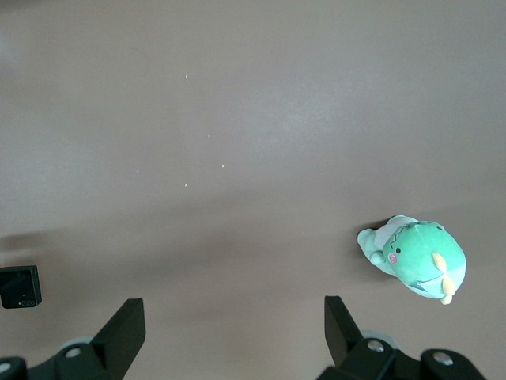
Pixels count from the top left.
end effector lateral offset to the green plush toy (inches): 9.4 right
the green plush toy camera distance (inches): 16.8
